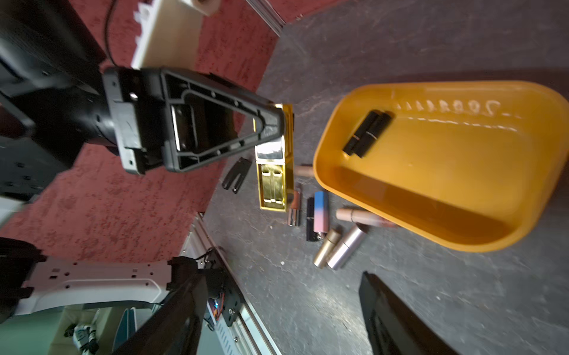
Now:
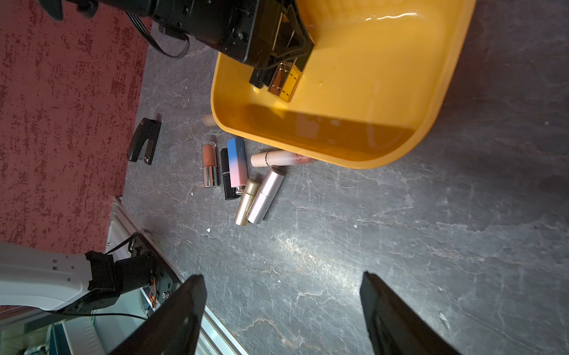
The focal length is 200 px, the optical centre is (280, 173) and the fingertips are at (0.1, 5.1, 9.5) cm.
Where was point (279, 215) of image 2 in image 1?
[357, 267]
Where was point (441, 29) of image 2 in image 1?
[536, 148]
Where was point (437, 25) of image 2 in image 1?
[533, 144]
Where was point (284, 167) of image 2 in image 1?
[367, 226]
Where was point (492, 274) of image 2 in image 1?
out of view
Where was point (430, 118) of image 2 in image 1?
[527, 224]
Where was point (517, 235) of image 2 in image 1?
out of view
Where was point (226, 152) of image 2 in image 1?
[313, 201]
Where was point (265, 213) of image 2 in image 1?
[343, 262]
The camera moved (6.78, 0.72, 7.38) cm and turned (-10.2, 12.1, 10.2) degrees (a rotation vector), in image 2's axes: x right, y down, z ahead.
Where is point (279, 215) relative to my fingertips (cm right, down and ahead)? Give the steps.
Match in image 1: (357, 267)
Lens distortion: small
Corrected for the turn = (357, 267) rotated by (10.2, -12.1, -10.2) degrees = (319, 213)
Disparity in x = 319 - 279 = 40 px
Pixels from centre = 319 - 280 = 39 px
Depth = (focal length * move right - pixels from centre * move ahead) / disparity = (200 * 6.78 - 39 * 7.38) / 40 = (1356 - 287.82) / 40 = 1068.18 / 40 = 26.7 cm
Right of the camera: about -0.1 cm
Down from the camera: about 5.2 cm
Offset = (right, down, depth) - fingertips = (-0.1, 5.2, 26.7) - (0.1, 5.1, 9.5) = (-0.2, 0.1, 17.2) cm
Would the fingertips close on that exact spot? no
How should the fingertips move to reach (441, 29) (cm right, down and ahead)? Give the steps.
Match in image 1: (536, 148)
Lens distortion: small, but non-square pixels can throw off triangulation
Estimated depth: about 17.5 cm
Right of the camera: about 14.2 cm
Down from the camera: about -11.9 cm
Offset = (right, down, depth) - fingertips = (14.2, -11.9, 17.5) - (0.1, 5.1, 9.5) = (14.1, -17.0, 8.0) cm
Would the fingertips close on that exact spot? no
